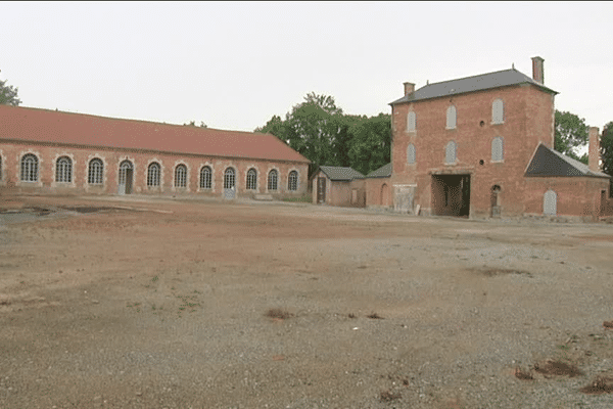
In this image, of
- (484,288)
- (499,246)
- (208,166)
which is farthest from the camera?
(208,166)

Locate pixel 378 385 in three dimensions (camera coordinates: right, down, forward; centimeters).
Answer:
(65, 165, 422)

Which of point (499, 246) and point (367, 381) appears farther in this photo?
point (499, 246)

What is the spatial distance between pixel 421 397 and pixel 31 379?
11.2ft

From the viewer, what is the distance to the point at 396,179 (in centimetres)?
3875

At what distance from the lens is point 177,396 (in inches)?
155

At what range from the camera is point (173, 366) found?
4.54m

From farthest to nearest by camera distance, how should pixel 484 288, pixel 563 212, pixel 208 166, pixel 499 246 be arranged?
pixel 208 166, pixel 563 212, pixel 499 246, pixel 484 288

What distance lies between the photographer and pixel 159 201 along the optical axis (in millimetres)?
34812

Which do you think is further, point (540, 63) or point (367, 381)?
point (540, 63)

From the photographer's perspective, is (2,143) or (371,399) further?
(2,143)

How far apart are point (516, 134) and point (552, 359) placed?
1175 inches

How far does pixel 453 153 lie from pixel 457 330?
31123mm

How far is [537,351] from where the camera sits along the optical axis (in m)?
5.20

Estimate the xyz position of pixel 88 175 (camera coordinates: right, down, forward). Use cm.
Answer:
(-2024, -270, 4306)

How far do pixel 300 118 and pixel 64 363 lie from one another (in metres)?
56.4

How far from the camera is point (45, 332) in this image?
534cm

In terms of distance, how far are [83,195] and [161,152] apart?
928 cm

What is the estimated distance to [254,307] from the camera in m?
6.80

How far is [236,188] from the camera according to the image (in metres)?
49.9

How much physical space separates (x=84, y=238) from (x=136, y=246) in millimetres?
2229

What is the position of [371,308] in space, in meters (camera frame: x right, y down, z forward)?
(0.97, 1.55, 6.92)

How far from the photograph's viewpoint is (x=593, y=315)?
6742 millimetres
